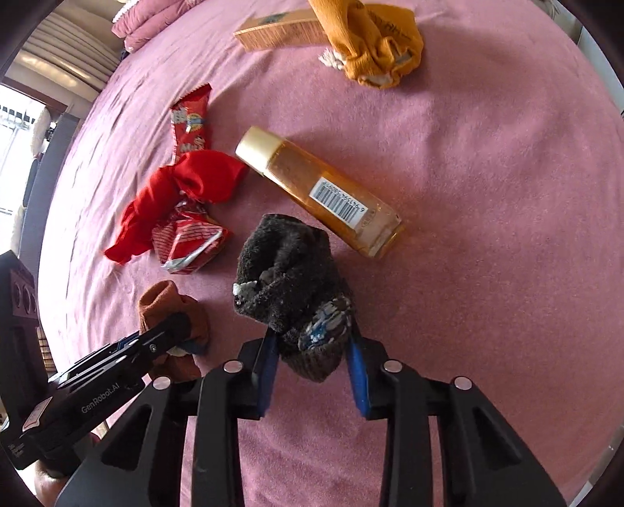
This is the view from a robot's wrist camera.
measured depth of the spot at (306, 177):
12.9 cm
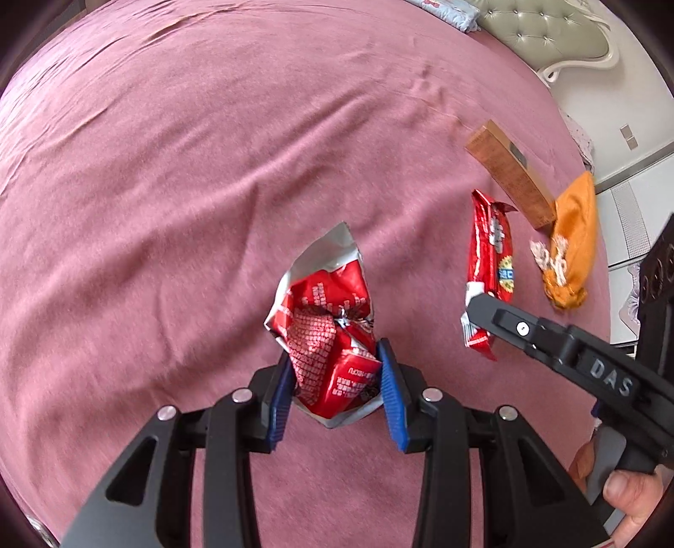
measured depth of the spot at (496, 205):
13.4 cm
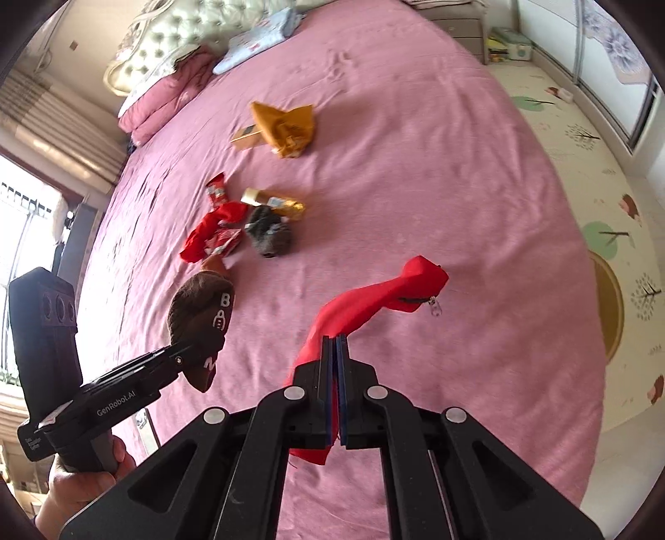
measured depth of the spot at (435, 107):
32.4 cm
